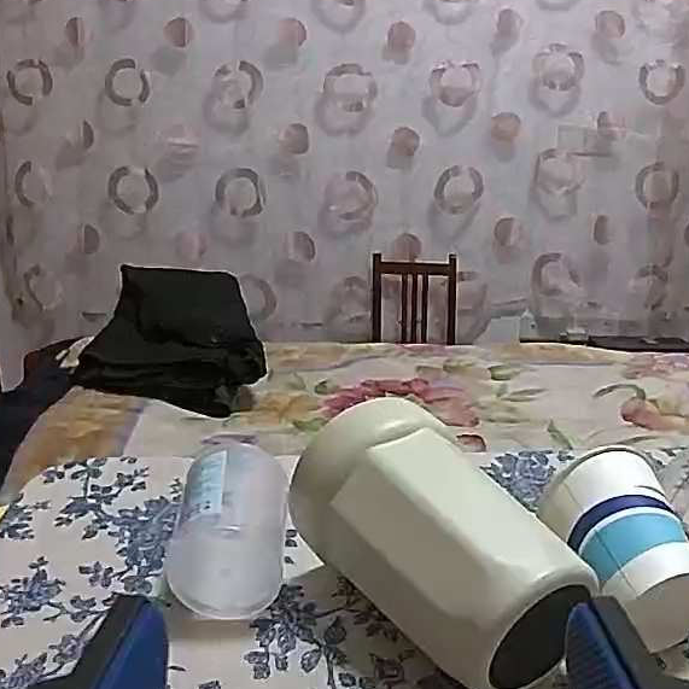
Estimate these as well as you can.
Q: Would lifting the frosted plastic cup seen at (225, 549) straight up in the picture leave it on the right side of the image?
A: no
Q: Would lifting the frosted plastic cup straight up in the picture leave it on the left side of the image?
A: yes
